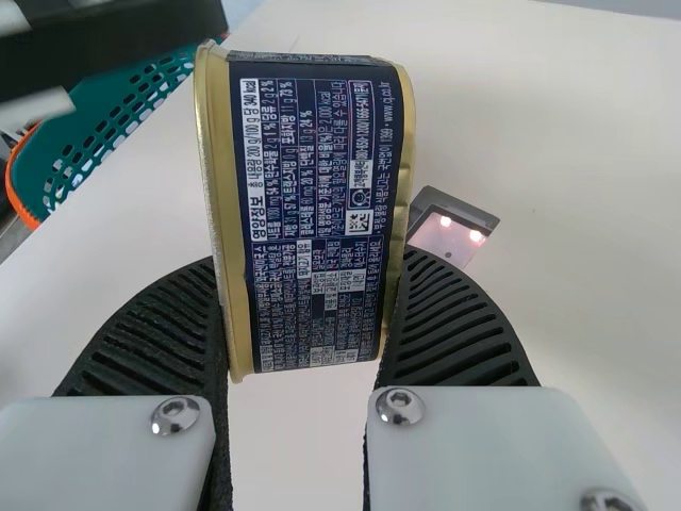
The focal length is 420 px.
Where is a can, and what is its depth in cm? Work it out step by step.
Pixel: (305, 135)
Opposite edges: (208, 213), (410, 194)
Apparent span = √((410 - 208)² + (213 - 194)²) = 203 px
Actual span ≈ 4.4 cm
Depth = focal length · actual span / apparent span = 420 · 4.4 / 203 = 9.1 cm
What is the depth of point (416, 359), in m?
0.081
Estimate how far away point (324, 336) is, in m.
0.107
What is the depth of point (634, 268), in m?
0.236
